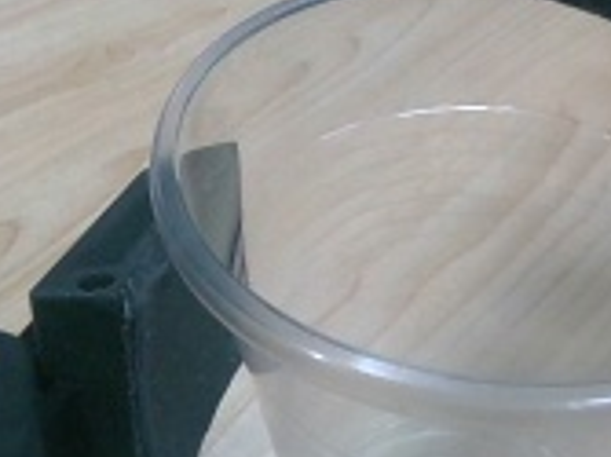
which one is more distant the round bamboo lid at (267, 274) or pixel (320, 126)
The camera can't see the round bamboo lid from here.
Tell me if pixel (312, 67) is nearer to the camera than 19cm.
yes
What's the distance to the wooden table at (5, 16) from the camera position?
35.2cm
